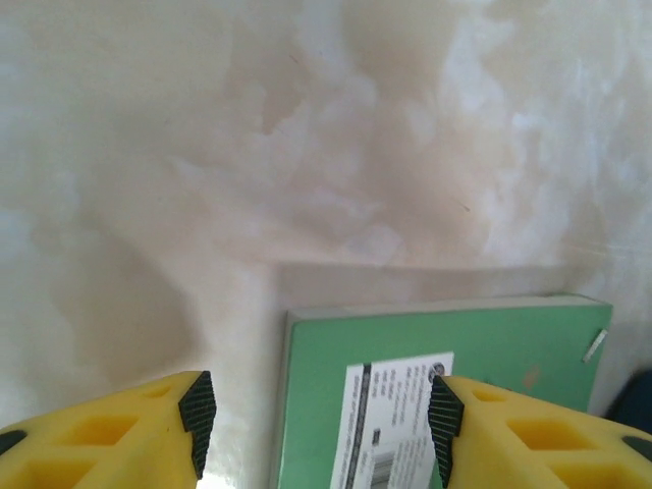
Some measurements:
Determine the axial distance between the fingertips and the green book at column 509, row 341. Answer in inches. about 1.7 inches
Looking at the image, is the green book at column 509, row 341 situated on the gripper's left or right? right
